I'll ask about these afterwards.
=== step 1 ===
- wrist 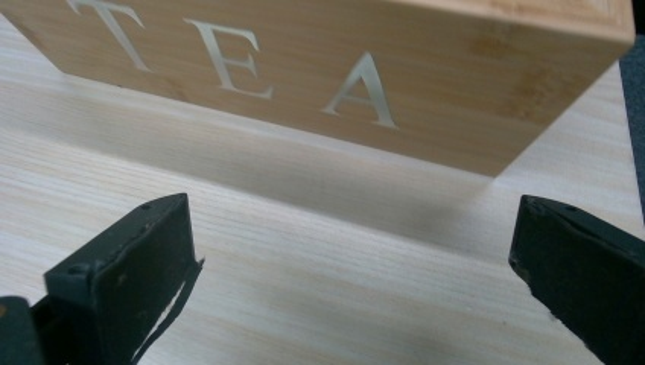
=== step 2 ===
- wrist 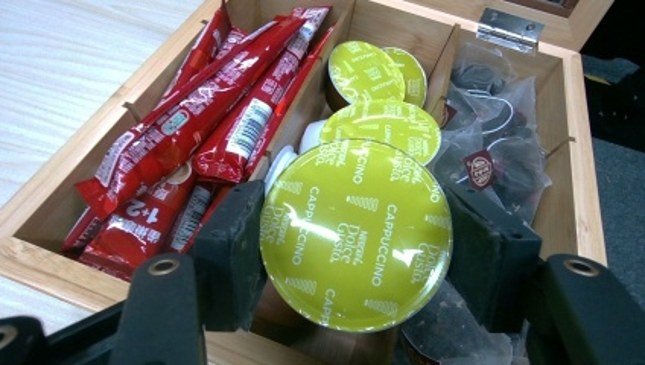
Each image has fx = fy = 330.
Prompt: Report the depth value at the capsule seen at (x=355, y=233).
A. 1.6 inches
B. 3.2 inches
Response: B

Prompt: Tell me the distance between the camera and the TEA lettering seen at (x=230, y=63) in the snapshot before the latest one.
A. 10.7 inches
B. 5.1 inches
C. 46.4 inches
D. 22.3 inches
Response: B

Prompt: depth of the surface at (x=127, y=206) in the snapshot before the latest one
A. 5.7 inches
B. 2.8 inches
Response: A

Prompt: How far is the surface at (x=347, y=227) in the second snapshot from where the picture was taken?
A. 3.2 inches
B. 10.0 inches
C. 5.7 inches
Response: A

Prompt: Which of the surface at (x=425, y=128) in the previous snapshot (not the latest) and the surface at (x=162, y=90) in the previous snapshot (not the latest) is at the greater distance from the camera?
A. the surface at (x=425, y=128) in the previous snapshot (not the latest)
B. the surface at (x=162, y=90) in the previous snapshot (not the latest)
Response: B

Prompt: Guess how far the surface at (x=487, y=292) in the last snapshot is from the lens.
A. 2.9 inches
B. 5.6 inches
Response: A

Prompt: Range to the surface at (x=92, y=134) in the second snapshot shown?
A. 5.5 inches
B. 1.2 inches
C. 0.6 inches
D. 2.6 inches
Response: A

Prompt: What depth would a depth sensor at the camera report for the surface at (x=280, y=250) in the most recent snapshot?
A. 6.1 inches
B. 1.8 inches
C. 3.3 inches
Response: C

